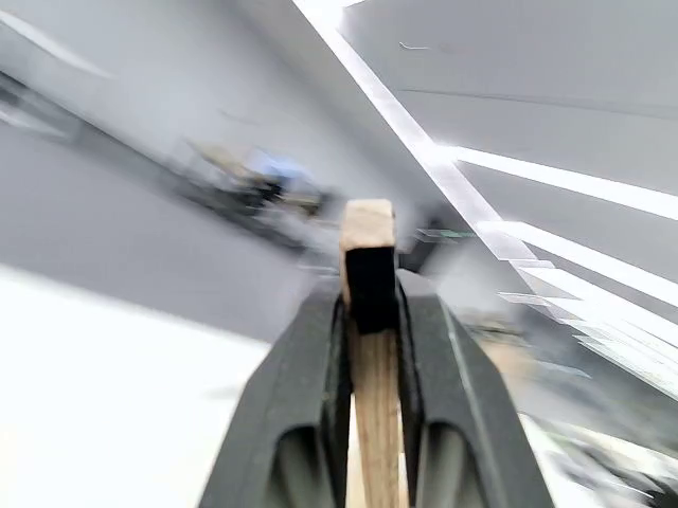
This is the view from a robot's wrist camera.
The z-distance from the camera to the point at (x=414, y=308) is 7 cm.
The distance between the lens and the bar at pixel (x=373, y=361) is 8 cm.
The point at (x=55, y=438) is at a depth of 27 cm.
